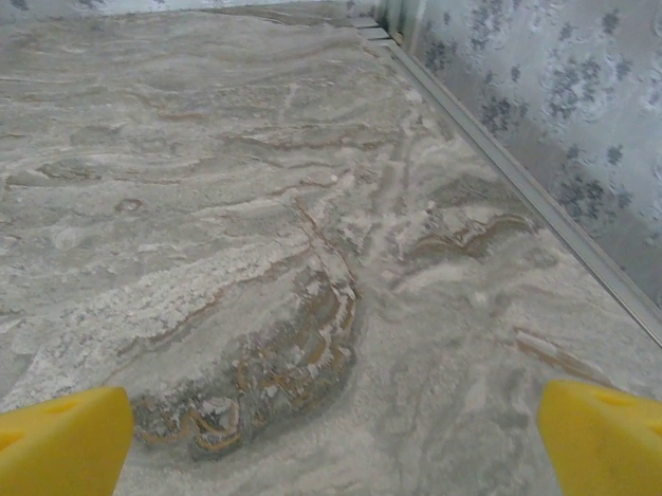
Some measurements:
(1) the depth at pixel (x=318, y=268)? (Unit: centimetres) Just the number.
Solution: 22
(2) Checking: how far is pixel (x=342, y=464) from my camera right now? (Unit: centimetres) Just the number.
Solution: 16
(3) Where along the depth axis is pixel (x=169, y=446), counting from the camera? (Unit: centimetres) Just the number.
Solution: 16
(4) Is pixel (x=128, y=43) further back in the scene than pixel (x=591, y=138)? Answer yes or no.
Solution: Yes.
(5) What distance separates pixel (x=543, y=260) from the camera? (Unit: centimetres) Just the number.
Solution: 24
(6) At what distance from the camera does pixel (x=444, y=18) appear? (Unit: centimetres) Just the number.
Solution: 43
